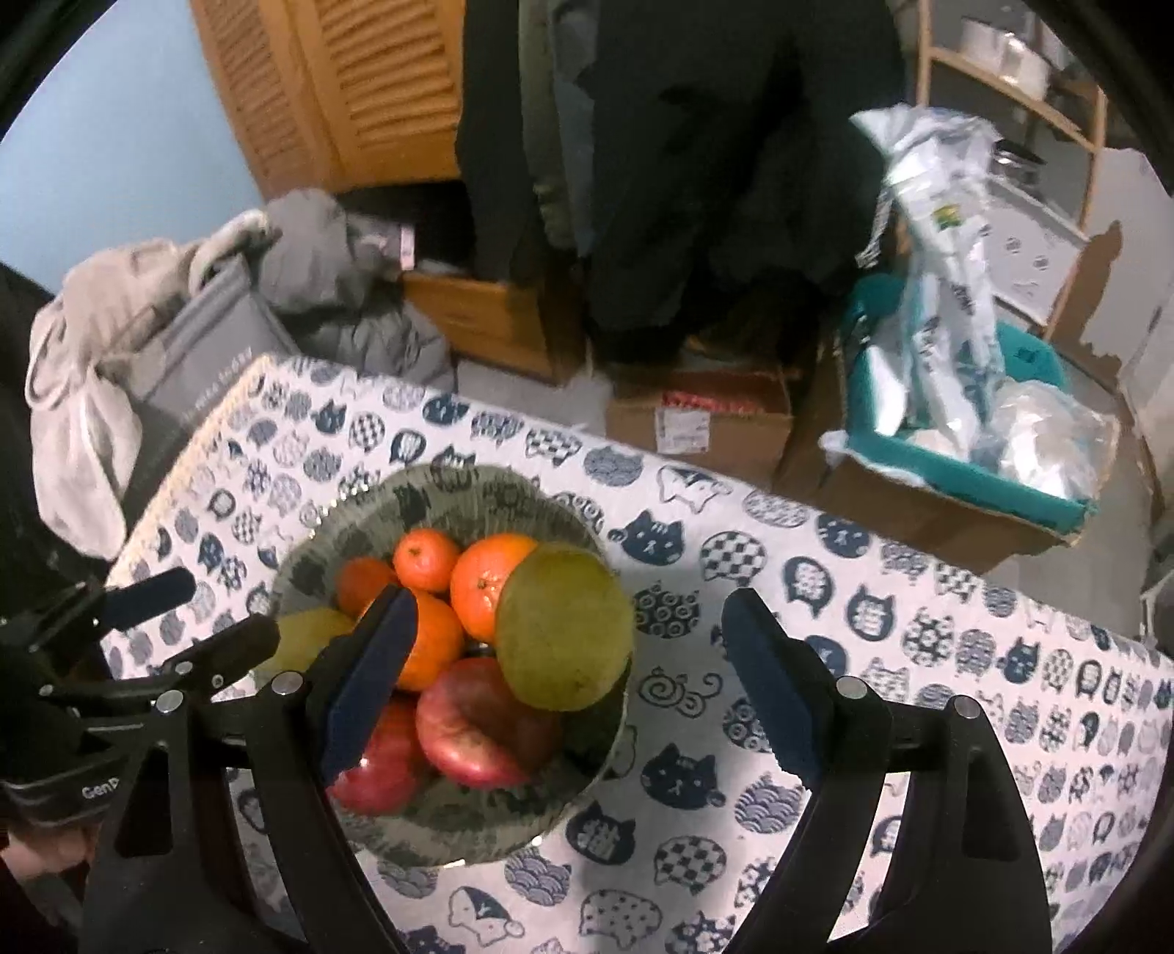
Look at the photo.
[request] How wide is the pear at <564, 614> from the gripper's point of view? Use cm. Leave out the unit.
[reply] 5.8
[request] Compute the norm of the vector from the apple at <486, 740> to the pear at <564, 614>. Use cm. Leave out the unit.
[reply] 7.6
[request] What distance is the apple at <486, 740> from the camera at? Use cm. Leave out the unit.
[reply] 18.0
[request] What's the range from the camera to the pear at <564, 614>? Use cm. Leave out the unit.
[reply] 17.1
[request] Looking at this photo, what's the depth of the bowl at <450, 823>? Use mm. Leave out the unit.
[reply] 205
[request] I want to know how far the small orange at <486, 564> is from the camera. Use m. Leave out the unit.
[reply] 0.238
